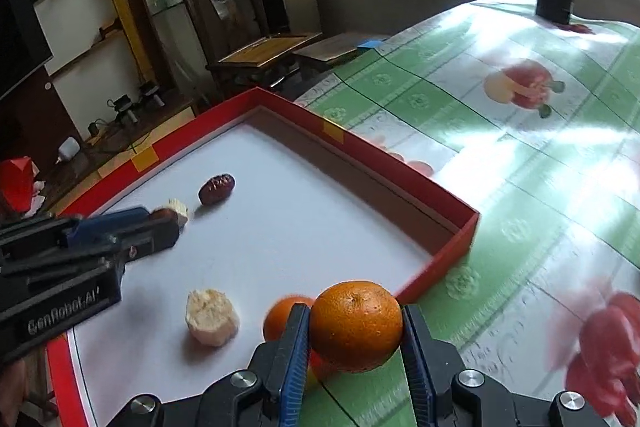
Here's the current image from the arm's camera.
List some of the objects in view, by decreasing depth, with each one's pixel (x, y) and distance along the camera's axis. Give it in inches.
brown round nut: [218, 188], 9.4 in
cream-colored root slice: [211, 319], 6.5 in

